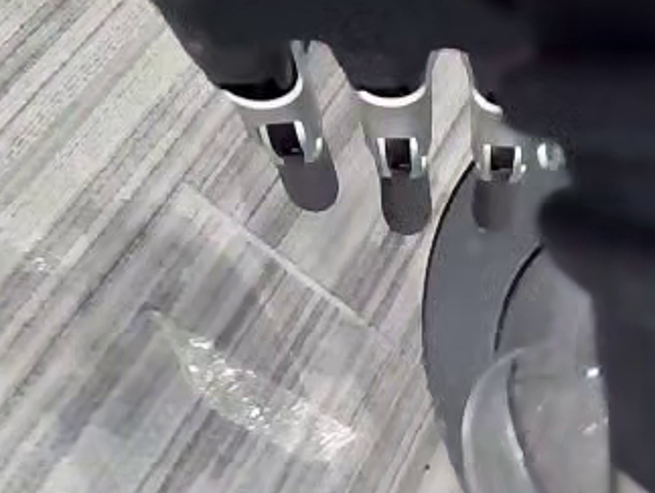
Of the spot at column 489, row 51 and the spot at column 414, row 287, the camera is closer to the spot at column 489, row 51.
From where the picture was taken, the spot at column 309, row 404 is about 27 inches away.
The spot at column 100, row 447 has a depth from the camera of 24 inches.
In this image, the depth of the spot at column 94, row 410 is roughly 24 inches.
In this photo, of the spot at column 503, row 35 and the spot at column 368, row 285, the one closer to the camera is the spot at column 503, row 35.
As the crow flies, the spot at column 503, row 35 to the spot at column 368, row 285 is 27 inches.
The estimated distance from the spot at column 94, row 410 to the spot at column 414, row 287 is 15 inches.
